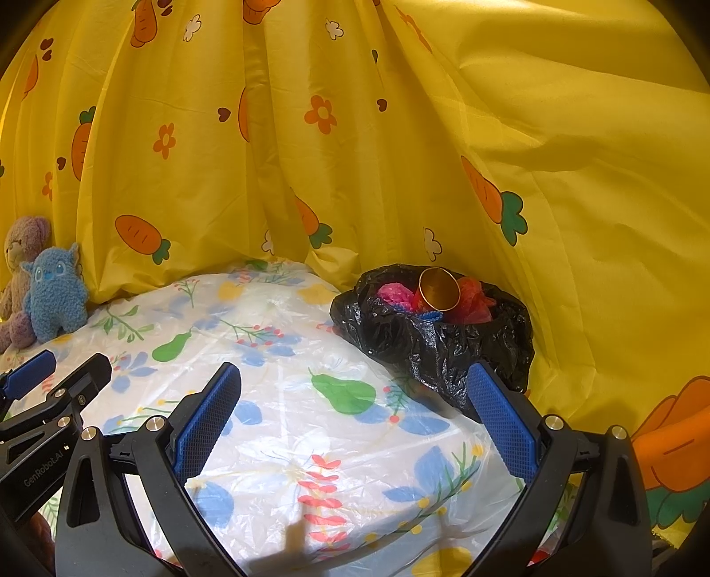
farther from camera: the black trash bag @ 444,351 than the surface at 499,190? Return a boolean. true
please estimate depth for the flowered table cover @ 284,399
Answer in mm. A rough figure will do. 291 mm
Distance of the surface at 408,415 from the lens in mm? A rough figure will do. 269 mm
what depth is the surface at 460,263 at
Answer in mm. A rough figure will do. 480 mm
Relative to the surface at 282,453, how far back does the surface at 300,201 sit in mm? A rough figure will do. 335 mm
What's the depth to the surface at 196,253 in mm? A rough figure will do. 548 mm
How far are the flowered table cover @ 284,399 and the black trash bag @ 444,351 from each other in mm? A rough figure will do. 192 mm
